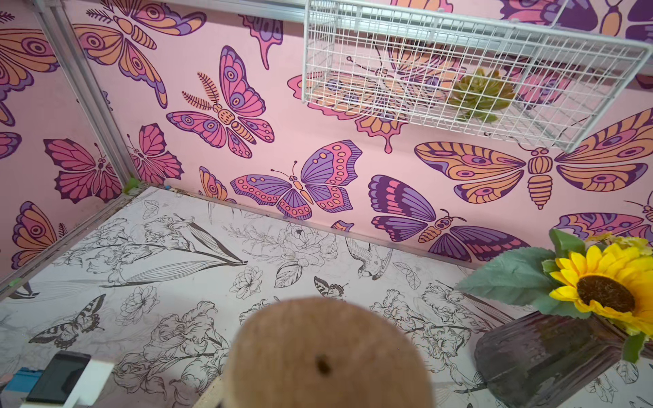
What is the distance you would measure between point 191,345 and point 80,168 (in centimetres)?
48.0

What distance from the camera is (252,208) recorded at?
1.988ft

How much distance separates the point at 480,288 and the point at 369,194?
11.19 inches

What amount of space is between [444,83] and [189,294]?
1.793 ft

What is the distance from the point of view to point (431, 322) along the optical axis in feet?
1.392

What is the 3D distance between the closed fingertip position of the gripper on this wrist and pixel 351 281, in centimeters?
39.1

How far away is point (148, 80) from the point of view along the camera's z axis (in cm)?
47.1

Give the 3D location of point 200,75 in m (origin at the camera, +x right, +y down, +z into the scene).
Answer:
(-0.231, -0.225, 0.442)

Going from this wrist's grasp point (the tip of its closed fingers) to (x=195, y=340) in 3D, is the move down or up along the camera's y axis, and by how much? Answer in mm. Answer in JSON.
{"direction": "down", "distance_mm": 155}

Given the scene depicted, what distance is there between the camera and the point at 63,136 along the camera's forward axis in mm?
483

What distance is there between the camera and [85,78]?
0.476m

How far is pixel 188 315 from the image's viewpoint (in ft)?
1.271

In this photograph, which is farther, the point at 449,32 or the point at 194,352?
the point at 449,32

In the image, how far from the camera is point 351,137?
0.449 metres

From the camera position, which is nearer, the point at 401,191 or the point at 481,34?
the point at 481,34

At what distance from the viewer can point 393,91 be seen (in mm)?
385

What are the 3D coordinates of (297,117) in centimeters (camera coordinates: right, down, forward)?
(-4.6, -15.3, 45.0)

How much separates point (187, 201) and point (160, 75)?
0.266 metres

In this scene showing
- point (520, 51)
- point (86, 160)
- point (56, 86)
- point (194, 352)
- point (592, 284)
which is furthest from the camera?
point (86, 160)

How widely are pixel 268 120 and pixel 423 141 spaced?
302 mm

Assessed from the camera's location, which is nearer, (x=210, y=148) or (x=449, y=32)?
(x=449, y=32)

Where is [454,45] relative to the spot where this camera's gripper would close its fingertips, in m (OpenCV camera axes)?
(0.175, -0.240, 0.205)

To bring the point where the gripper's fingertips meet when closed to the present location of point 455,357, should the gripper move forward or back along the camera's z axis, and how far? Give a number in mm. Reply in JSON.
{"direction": "back", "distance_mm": 24}

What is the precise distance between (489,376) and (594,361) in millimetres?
140

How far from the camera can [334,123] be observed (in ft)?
1.446

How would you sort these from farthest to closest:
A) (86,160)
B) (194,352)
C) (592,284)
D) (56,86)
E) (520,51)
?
(86,160)
(56,86)
(520,51)
(592,284)
(194,352)

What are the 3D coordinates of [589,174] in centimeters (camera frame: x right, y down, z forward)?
(46.7, -4.2, 39.8)
